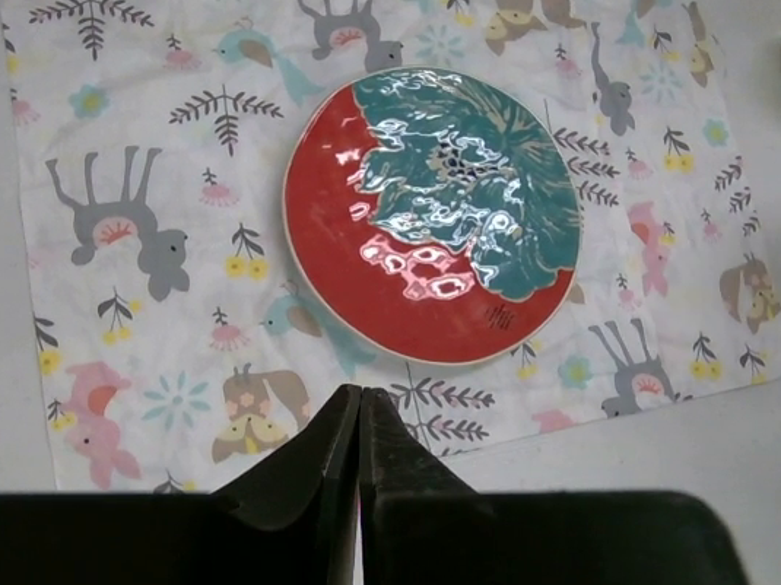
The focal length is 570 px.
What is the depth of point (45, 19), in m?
0.374
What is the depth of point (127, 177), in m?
0.371
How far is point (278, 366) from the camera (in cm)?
37.6
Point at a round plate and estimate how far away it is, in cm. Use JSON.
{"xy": [431, 209], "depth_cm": 40.8}
